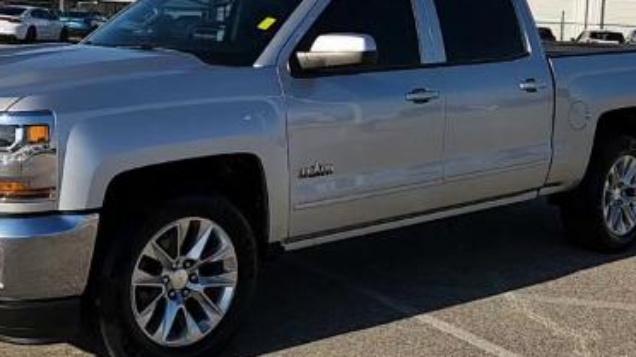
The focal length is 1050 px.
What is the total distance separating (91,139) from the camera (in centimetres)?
435

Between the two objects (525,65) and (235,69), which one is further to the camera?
(525,65)

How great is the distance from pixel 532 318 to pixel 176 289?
2130 mm

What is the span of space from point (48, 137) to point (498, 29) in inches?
132

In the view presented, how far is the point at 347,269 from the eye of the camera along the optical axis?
6.85 metres

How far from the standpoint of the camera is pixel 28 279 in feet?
13.9

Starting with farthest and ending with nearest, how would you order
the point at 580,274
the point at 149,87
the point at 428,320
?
the point at 580,274, the point at 428,320, the point at 149,87

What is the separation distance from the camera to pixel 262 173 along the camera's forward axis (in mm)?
5063

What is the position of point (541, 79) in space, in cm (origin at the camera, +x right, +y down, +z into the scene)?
(141, -63, 673)

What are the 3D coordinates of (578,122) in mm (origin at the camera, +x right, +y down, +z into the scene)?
(1716, -373, 7041)

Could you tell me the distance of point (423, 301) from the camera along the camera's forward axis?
6128 mm

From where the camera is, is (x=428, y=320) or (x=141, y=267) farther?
(x=428, y=320)

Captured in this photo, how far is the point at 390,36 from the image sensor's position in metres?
5.88

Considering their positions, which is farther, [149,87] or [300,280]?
[300,280]

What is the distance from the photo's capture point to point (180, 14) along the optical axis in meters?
5.84

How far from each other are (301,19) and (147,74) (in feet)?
3.32

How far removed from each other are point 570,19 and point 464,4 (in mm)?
49709

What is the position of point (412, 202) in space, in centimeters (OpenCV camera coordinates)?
(53, 13, 589)

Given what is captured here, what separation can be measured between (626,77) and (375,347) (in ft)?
10.9

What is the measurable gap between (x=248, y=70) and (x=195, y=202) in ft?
2.36

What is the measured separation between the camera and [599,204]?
288 inches

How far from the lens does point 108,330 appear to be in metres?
4.54

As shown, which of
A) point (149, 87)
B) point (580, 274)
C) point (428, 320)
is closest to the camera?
point (149, 87)
